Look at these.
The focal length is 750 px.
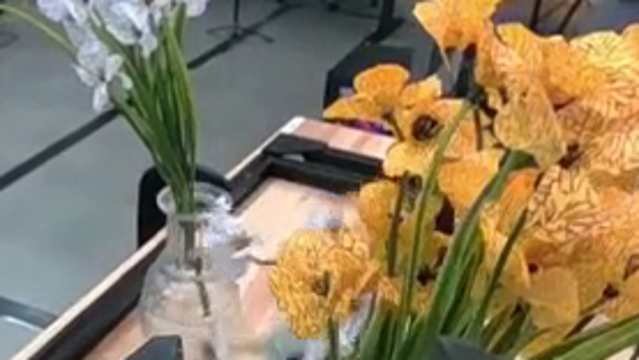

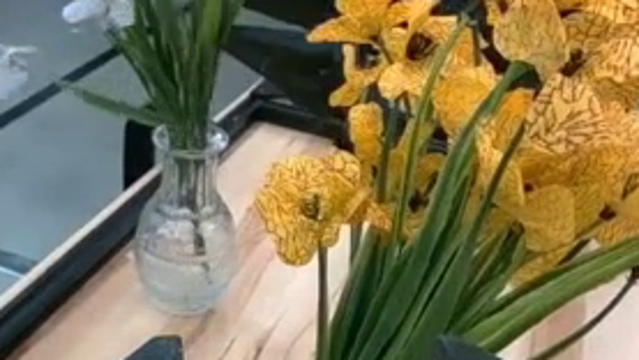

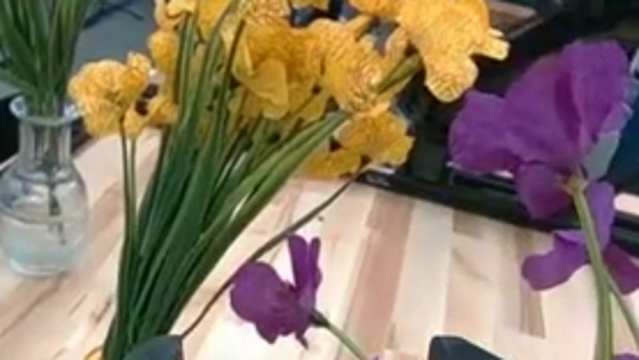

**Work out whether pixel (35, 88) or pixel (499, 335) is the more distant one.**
pixel (499, 335)

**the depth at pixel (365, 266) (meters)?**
about 0.692 metres

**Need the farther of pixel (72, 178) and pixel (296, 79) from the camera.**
pixel (72, 178)

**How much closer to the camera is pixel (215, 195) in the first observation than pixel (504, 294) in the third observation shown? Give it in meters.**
0.198 metres

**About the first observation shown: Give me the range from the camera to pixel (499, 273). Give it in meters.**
about 0.175 metres

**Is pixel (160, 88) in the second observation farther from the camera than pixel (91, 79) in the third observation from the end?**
yes

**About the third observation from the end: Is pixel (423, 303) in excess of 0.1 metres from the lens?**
yes

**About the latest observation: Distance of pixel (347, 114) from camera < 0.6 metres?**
yes

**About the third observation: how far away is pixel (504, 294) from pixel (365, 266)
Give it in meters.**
about 0.129 metres

